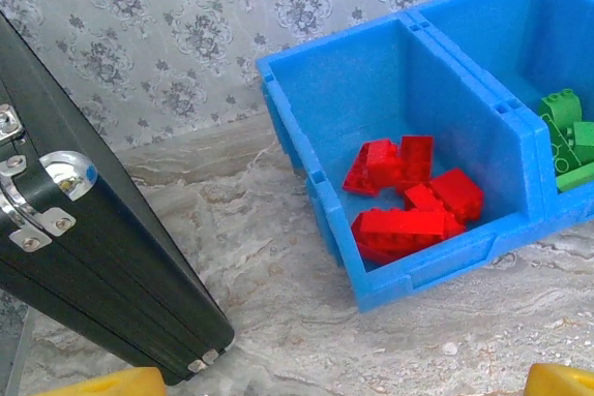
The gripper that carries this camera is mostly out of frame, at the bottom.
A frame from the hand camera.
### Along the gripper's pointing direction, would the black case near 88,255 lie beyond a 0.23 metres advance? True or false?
False.

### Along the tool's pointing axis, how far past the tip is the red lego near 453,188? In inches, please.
Roughly 10.5 inches.

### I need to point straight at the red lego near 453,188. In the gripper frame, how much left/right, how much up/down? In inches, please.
It's 3.8 inches right and 1.7 inches down.

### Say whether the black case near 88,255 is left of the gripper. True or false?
True.

